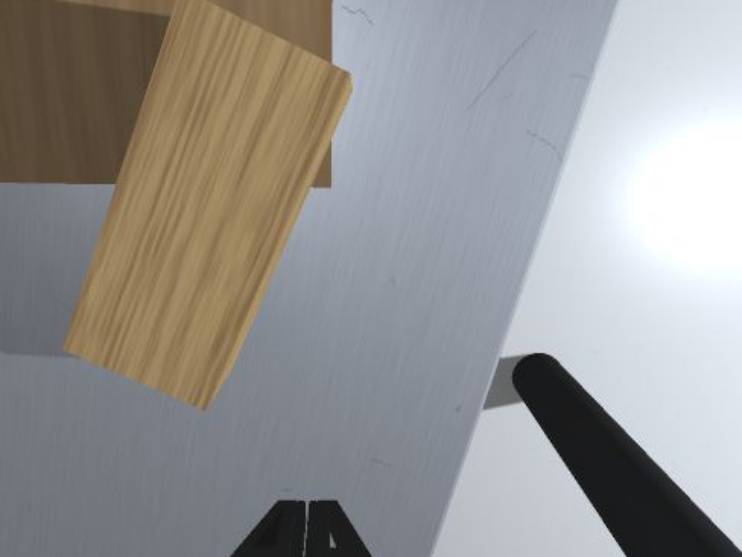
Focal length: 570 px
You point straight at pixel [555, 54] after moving 3 inches right and 4 inches up.
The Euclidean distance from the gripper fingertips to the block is 4 inches.
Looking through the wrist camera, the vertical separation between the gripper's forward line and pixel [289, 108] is 4 inches up.
